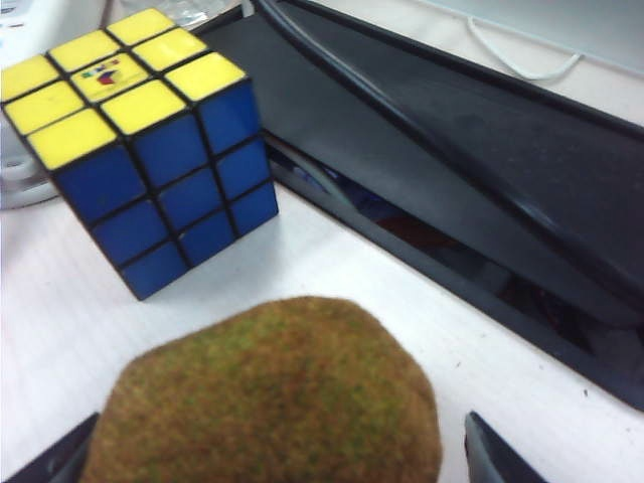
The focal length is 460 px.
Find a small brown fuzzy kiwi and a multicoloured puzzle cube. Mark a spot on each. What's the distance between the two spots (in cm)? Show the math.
Small brown fuzzy kiwi: pixel (268, 396), depth ≈ 7.8 cm
Multicoloured puzzle cube: pixel (147, 147), depth ≈ 11.6 cm
Gap across the image ≈ 6.1 cm
Depth gap = 11.6 - 7.8 = 3.8 cm
Total distance = sqrt(gap across the image^2 + depth gap^2) = sqrt(6.1^2 + 3.8^2) = 7.2 cm
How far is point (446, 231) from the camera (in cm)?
15.1
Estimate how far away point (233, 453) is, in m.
0.073
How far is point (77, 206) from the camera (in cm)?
11.4
